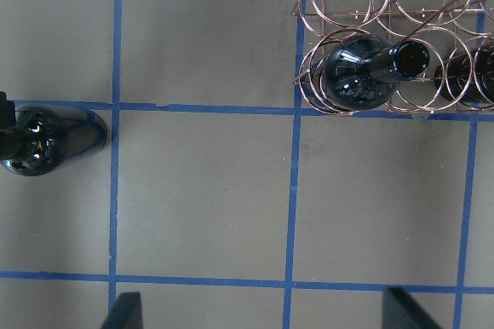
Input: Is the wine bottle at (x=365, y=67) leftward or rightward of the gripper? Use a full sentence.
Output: Compared with the jaws, the wine bottle at (x=365, y=67) is off to the right.
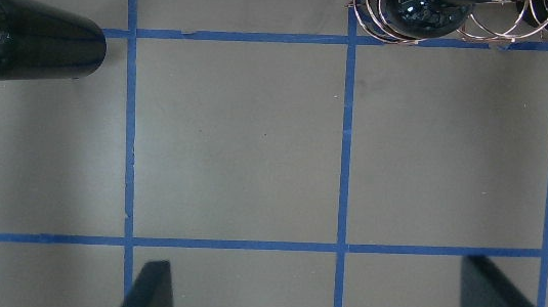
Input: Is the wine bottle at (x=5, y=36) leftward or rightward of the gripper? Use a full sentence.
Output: Compared with the jaws, the wine bottle at (x=5, y=36) is off to the left.
